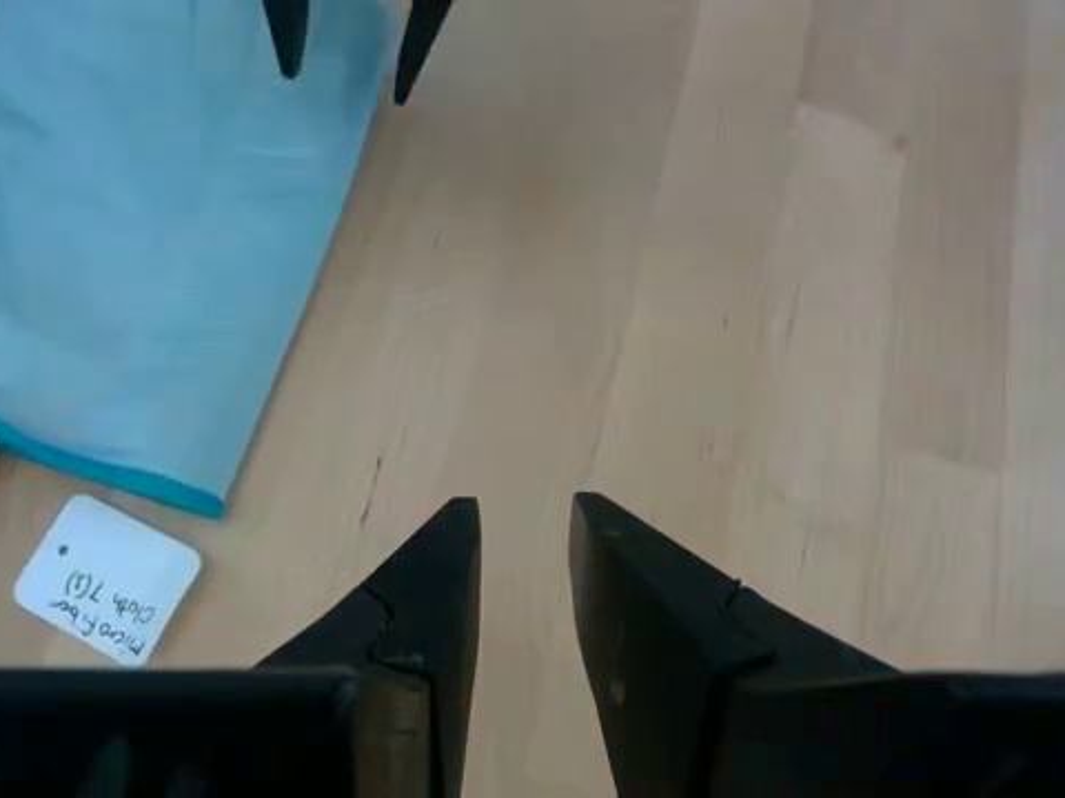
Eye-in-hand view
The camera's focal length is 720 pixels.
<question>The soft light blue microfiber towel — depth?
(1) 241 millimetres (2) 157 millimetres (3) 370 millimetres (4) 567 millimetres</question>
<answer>1</answer>
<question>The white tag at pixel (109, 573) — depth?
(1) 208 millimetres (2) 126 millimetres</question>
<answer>1</answer>
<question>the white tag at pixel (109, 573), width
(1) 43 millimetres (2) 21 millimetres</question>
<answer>1</answer>
